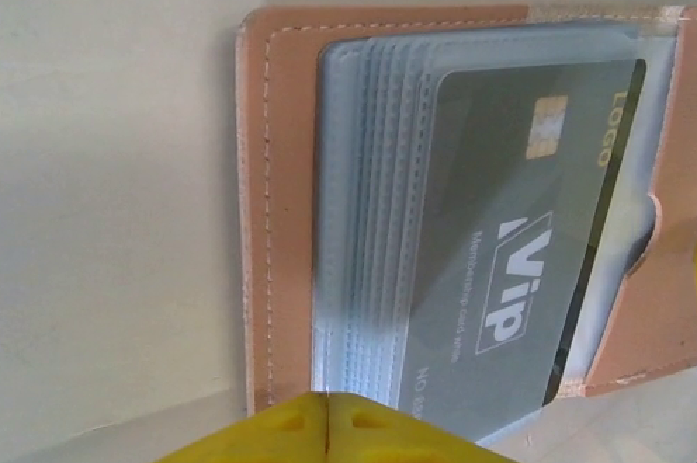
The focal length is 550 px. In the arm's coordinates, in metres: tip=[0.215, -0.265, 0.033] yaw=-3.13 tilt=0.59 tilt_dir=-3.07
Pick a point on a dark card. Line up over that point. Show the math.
Dark card: pixel (530, 260)
Where the gripper would land: (283, 372)
Offset right in the image ≈ 0.044 m
Offset up in the image ≈ 0.017 m
Image right, in the arm's axes = (cos(yaw), sin(yaw)) = (cos(-3.13), sin(-3.13)) = (-1.000, -0.012)
Image up, in the arm's axes = (-sin(yaw), cos(yaw)) = (0.012, -1.000)
Move = offset right × image right + offset up × image up = 0.044 × (-1.000, -0.012) + 0.017 × (0.012, -1.000) = (-0.044, -0.018) m
New position = tip + move = (0.215, -0.265) + (-0.044, -0.018) = (0.171, -0.283) m
Distance to move = √((-0.044)² + (-0.018)²) = 0.048 m
Already lined up (within 0.02 m)? 0.048 ≥ 0.02, so no
